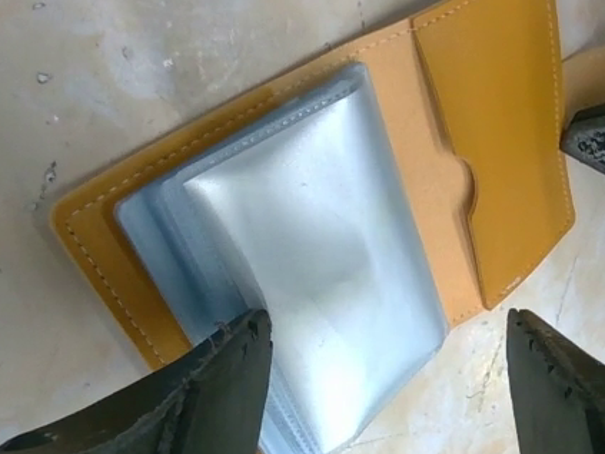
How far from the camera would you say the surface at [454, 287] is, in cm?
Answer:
20.4 cm
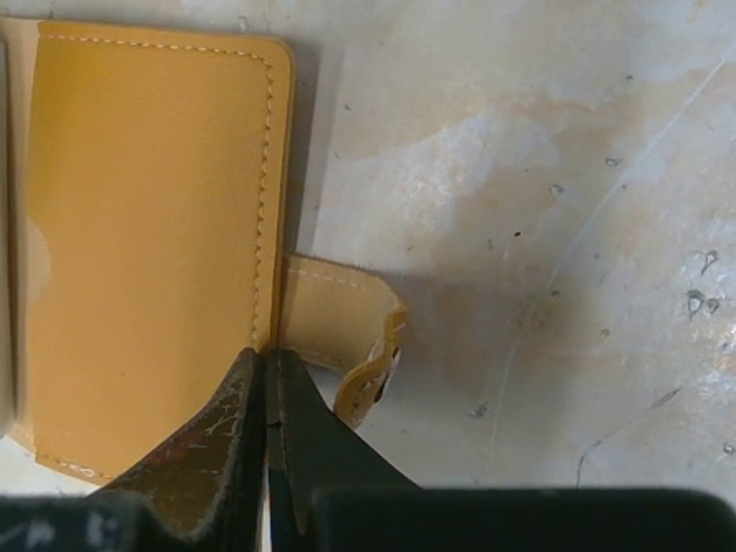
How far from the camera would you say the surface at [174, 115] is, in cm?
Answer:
14.0 cm
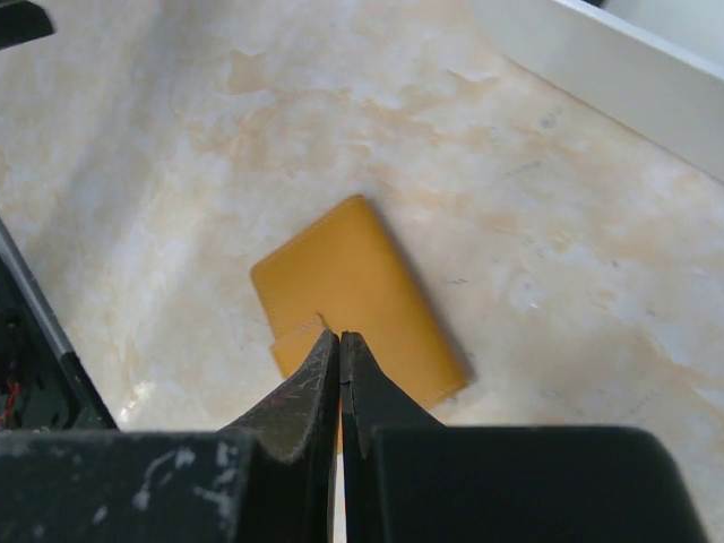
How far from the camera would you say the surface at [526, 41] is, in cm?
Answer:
18.6 cm
